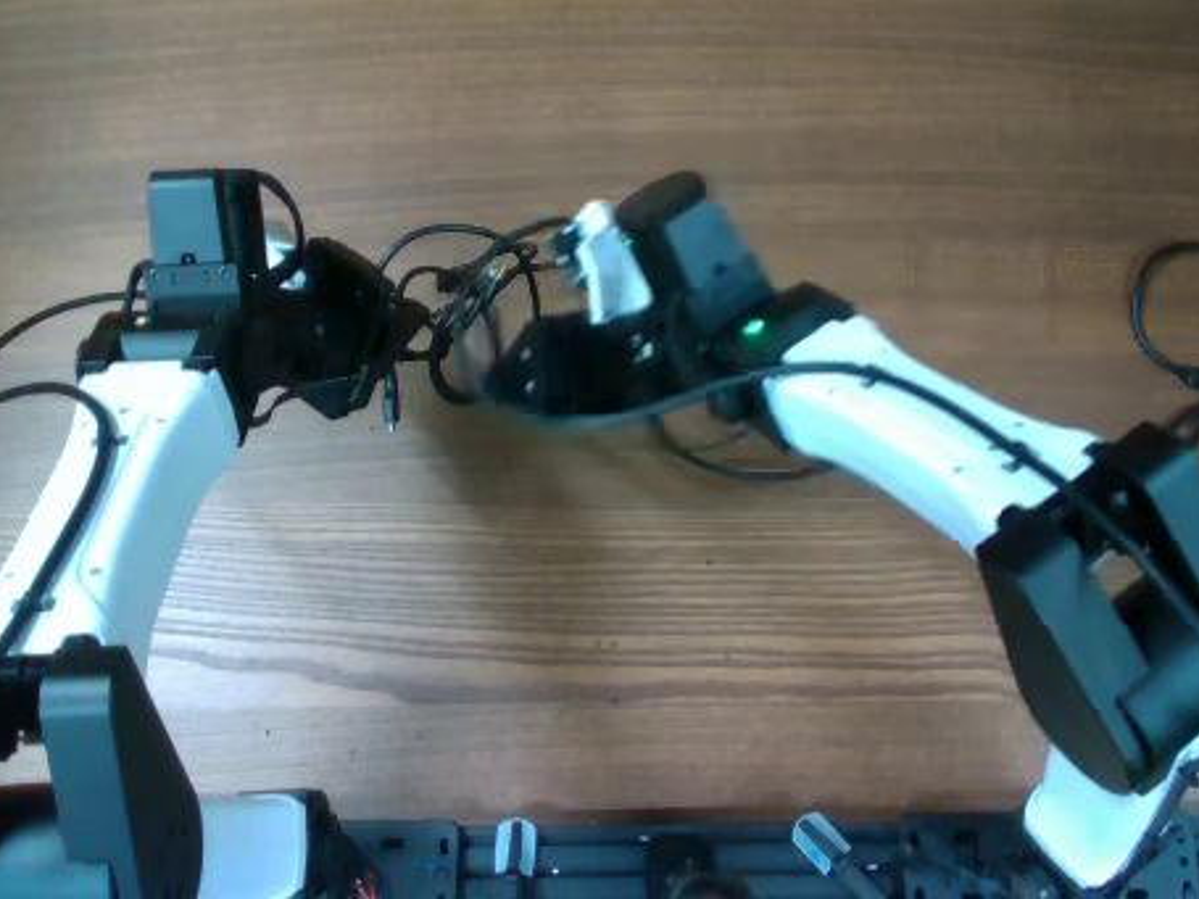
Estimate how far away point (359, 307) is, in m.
0.742
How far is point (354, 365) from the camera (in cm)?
75.3
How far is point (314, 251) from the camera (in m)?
0.752
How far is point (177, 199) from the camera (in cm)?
63.4
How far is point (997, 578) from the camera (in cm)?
46.3
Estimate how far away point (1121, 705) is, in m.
0.465
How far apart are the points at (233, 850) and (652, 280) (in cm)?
37.5
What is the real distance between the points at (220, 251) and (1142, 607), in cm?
48.0
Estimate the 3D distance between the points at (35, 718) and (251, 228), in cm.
30.5
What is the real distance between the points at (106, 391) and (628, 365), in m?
0.310
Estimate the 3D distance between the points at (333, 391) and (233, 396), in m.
0.167
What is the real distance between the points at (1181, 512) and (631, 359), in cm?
35.8
